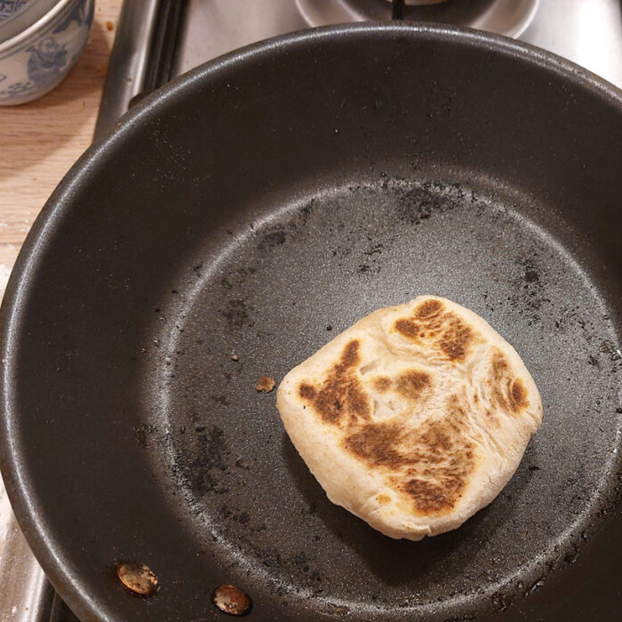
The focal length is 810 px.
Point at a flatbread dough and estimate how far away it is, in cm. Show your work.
Position in the image: (412, 416)
Edge pixels: (289, 435), (540, 395)
Apparent size = sqrt((540 - 289)**2 + (435 - 395)**2) = 254 px
Real size ~ 9.0 cm
Distance = focal length * real size / apparent size = 810 * 9.0 / 254 = 28.7 cm
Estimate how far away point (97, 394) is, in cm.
29.8
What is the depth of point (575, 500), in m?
0.306
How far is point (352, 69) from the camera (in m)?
0.318
